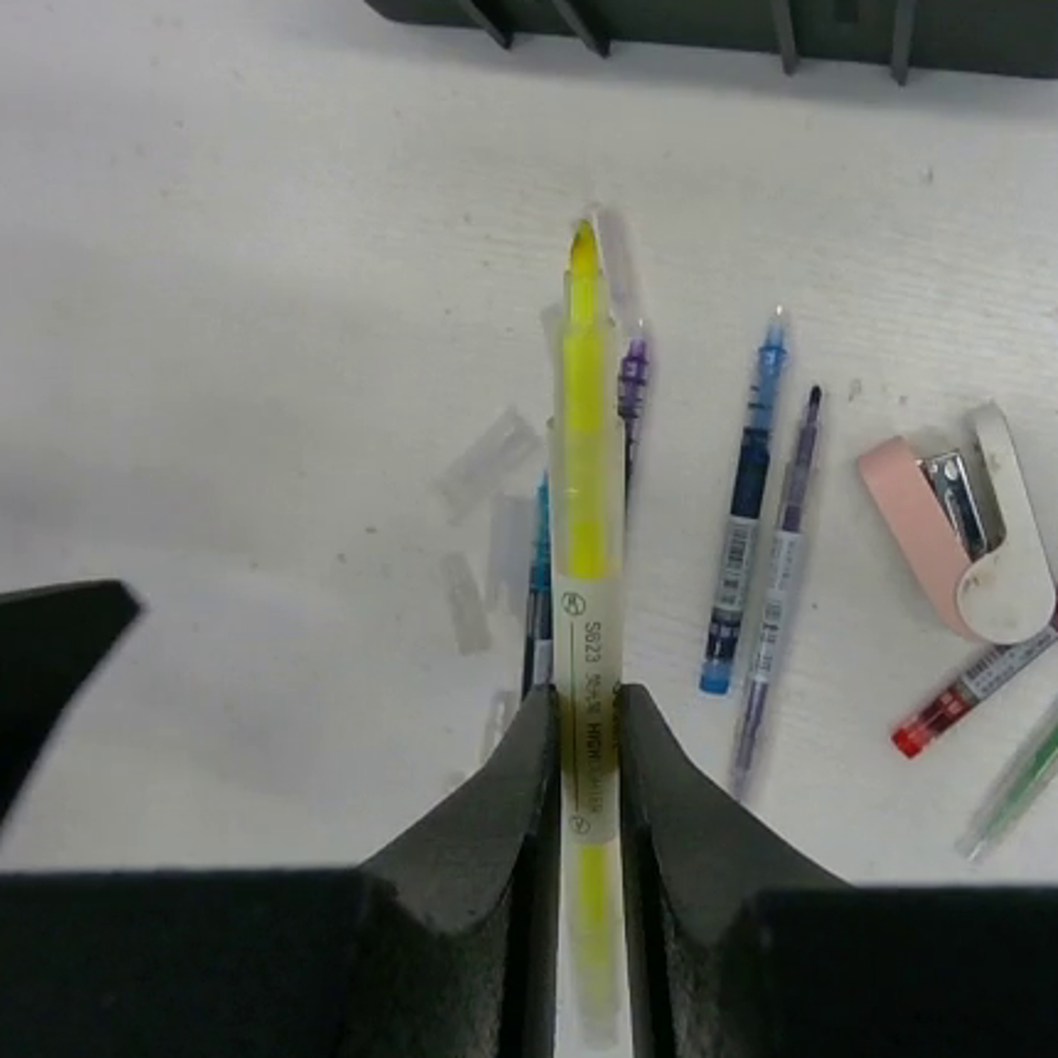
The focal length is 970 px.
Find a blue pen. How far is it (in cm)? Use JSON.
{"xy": [771, 355], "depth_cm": 29.4}
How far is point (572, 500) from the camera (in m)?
0.126
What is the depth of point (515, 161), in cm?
31.4
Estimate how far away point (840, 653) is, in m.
0.306
